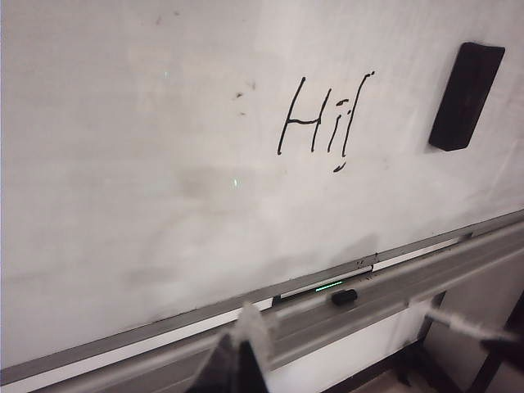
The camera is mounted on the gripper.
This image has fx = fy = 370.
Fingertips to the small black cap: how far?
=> That's about 0.433 m.
